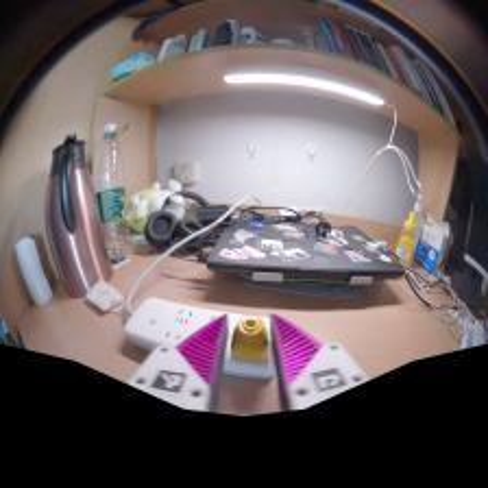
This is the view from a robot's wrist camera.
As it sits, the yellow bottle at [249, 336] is 77 mm tall.
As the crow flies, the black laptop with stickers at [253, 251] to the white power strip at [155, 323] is 186 mm.
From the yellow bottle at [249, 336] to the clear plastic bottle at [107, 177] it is 407 mm.
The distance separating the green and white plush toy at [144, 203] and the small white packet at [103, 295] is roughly 292 mm.
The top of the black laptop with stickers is 61 mm above the tabletop.
